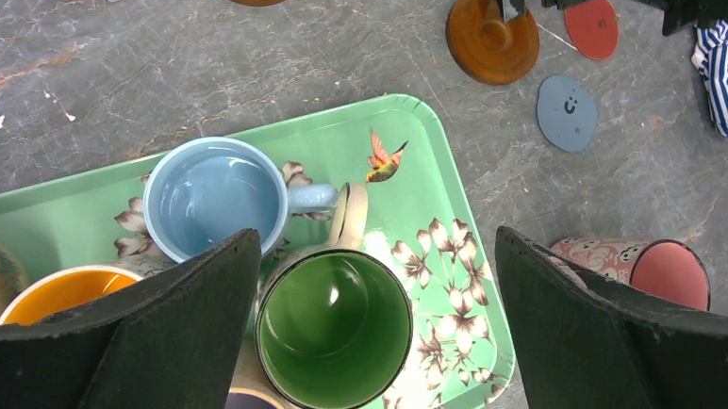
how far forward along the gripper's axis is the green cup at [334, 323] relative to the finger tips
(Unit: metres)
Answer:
The gripper's remaining advance to be level with the green cup at [334, 323] is 0.051 metres.
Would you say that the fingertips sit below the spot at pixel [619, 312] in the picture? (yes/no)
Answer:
No.
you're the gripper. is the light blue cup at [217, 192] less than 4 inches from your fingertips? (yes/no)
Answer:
no
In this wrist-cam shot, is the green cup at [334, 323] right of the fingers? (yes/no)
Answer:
no
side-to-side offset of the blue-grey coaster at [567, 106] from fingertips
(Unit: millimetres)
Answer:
Measured left/right from the fingertips, the blue-grey coaster at [567, 106] sits 217 millimetres right.
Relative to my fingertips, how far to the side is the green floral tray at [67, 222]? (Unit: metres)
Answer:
The arm's lateral step to align the jaws with the green floral tray at [67, 222] is 0.244 metres left.
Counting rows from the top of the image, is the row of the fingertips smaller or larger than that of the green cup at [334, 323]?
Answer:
The row number is smaller for the fingertips.
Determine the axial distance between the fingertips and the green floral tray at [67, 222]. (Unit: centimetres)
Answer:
The gripper's remaining advance to be level with the green floral tray at [67, 222] is 10.0 centimetres.
